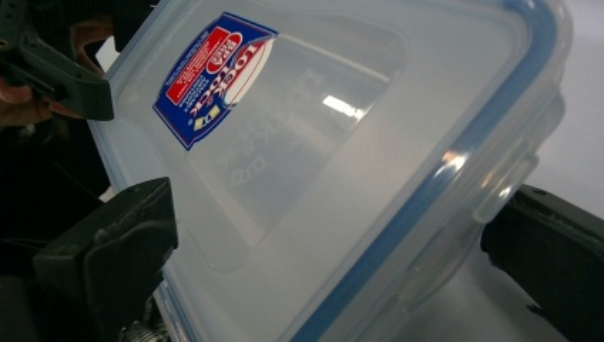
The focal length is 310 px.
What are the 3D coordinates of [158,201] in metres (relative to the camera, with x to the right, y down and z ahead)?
(-0.036, 0.007, 0.078)

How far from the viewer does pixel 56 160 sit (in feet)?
1.251

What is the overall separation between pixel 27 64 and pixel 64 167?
27.7 cm

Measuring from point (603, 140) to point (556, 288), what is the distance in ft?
0.231

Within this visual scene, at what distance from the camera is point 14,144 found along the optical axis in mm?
339

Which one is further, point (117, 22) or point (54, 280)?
point (117, 22)

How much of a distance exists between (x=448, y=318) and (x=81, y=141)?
1.465ft

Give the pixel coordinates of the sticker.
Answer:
(215, 74)

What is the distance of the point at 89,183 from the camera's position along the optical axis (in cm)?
42.3

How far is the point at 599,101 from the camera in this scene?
0.109 m

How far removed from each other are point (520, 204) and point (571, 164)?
0.054m

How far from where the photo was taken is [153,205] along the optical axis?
7.5 centimetres

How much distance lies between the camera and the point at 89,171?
417 millimetres

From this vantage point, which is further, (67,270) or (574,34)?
(574,34)

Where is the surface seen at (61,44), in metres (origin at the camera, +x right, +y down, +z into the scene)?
(-0.155, -0.083, 0.199)

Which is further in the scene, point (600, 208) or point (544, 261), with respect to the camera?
point (600, 208)

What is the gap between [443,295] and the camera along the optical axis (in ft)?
0.378

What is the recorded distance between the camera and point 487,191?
7.6 cm
